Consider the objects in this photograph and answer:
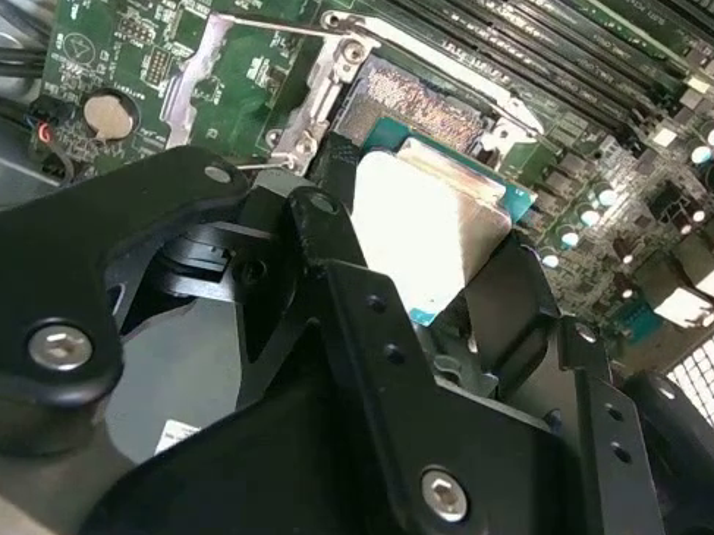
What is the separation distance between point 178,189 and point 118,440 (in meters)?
0.133

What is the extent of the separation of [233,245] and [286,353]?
0.022 metres

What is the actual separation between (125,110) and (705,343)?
27.6 centimetres

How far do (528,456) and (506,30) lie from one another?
18.0 centimetres

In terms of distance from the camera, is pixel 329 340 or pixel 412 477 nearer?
pixel 412 477

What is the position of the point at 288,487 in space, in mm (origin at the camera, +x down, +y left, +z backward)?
(24, 7, -64)

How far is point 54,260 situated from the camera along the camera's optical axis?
0.233ft

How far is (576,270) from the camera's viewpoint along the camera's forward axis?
0.285 metres

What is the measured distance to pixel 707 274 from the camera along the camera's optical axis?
24.9cm

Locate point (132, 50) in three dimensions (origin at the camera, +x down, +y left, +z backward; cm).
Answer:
(-8.7, 9.0, -23.2)

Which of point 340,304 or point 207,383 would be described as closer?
point 340,304

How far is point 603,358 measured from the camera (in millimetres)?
114

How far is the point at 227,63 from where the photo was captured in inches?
9.18

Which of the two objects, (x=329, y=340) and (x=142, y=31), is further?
(x=142, y=31)

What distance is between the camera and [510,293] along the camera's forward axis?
13.7 centimetres

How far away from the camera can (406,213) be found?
14.2 centimetres

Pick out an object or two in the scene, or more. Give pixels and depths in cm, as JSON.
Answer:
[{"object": "cpu", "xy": [424, 224], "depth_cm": 14.4}]

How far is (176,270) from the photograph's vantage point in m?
0.102
